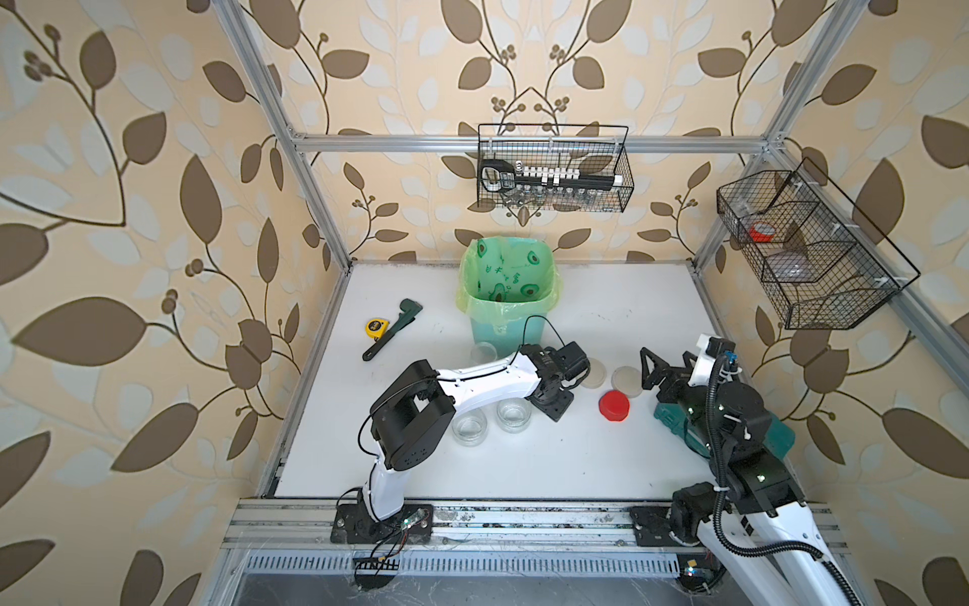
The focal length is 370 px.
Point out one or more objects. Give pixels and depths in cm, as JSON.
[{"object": "red jar lid", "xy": [614, 405], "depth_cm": 90.0}, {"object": "yellow tape measure", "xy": [375, 327], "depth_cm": 103.6}, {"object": "red object in basket", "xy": [757, 237], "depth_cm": 82.2}, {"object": "black socket set rail", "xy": [502, 174], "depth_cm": 84.0}]
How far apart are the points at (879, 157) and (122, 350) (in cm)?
128.8
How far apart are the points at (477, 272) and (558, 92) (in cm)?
45.7
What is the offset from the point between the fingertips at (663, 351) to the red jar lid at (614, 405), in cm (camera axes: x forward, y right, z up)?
17.6, -4.2, -15.5
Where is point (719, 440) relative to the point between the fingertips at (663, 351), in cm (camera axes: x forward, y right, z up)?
-16.9, 0.8, -10.9
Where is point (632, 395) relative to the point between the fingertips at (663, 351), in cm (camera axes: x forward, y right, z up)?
19.2, 0.7, -13.5
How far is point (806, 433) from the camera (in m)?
0.828
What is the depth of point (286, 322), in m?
0.957
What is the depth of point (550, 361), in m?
0.642
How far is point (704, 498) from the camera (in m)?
0.656
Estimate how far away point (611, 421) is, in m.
0.887
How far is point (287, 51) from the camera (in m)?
0.797
